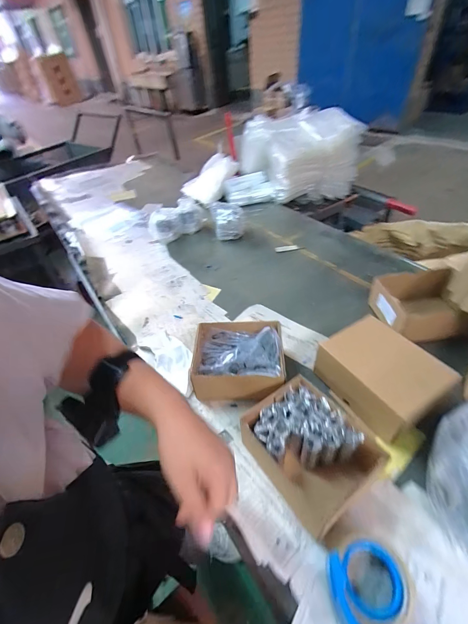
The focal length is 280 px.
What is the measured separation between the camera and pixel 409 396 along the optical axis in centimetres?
48.2

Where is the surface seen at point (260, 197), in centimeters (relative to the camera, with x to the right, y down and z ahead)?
(11.4, -48.8, 121.7)

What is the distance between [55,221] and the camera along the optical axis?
1.295 metres

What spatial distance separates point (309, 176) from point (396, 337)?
84.5cm

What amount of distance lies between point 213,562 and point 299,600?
0.779m

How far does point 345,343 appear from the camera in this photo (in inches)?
21.85

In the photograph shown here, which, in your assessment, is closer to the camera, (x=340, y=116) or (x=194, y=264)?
(x=194, y=264)

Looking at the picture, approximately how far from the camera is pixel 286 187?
116.8 cm

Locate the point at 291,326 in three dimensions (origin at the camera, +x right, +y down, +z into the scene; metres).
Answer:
(0.149, 0.039, 0.741)

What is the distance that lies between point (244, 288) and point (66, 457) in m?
0.637

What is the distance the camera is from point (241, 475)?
0.488 meters

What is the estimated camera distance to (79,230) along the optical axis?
1.182 metres

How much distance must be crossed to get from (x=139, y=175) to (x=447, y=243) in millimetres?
1623

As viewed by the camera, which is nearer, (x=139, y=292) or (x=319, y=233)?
(x=139, y=292)

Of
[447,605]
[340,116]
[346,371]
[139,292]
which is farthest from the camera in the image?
[340,116]

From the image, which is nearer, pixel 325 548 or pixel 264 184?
pixel 325 548

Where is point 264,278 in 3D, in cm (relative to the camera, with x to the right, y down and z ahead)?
(9.6, -10.3, 89.0)

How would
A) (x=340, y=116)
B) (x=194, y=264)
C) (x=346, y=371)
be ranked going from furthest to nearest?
(x=340, y=116)
(x=194, y=264)
(x=346, y=371)

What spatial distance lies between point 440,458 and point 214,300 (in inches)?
24.26

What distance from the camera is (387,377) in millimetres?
510

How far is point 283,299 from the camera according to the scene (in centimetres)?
81.2

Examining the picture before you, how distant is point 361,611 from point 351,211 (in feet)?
4.211

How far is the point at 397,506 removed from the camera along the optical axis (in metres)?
0.437
